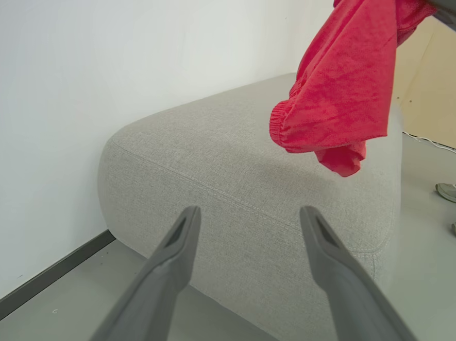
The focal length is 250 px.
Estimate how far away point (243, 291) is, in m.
0.381
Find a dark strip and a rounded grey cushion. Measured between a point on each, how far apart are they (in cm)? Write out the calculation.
Dark strip: at (36, 284), depth ≈ 48.7 cm
Rounded grey cushion: at (195, 156), depth ≈ 39.7 cm
Offset in the image plane ≈ 42.8 cm
Depth offset = 48.7 − 39.7 = 9.0 cm
Total distance = √(offset in the image plane² + depth offset²) = √(42.8² + 9.0²) = 43.7 cm
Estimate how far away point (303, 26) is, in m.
1.038
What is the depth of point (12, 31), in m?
0.305
